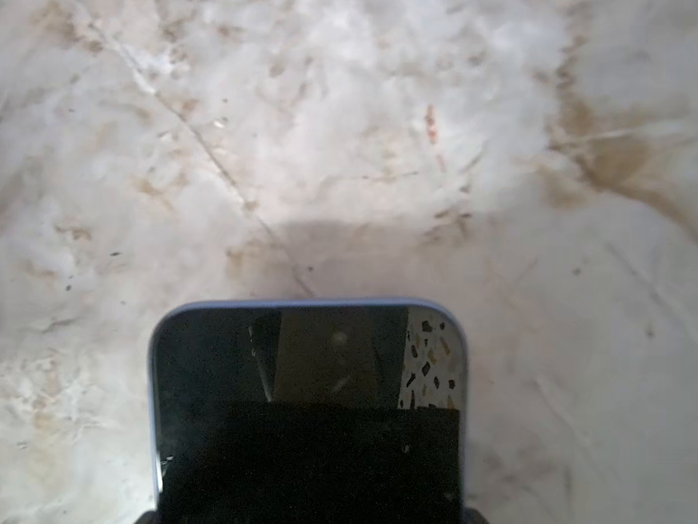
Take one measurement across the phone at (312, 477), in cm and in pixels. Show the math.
True size ≈ 6.7 cm
Edge pixels: (157, 478), (462, 477)
Size in the image = √((462 - 157)² + (478 - 477)²) = 305 px
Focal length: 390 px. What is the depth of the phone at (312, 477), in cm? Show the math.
Depth = focal length · true size / size in the image = 390 · 6.7 / 305 = 8.6 cm
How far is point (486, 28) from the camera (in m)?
0.096
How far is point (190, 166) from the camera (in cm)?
12.0
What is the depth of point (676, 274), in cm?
8.6
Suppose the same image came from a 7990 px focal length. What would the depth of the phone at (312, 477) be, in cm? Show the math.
Depth = focal length · true size / size in the image = 7990 · 6.7 / 305 = 175.5 cm
